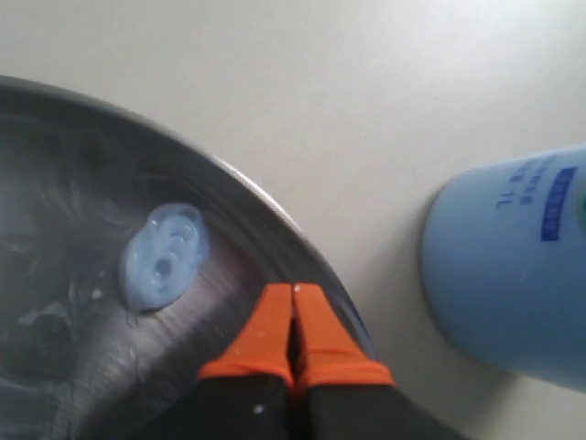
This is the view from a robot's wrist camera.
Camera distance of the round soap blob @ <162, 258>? 0.146 m
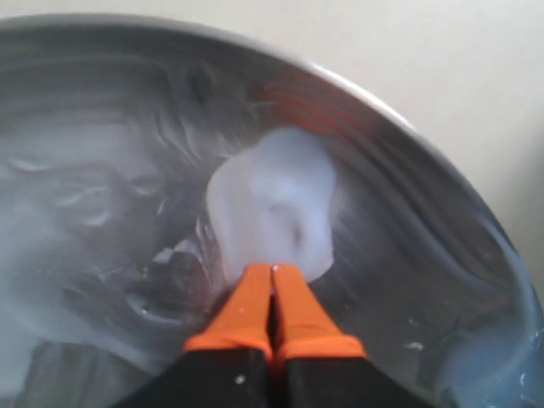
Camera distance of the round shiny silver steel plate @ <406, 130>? 0.124 m
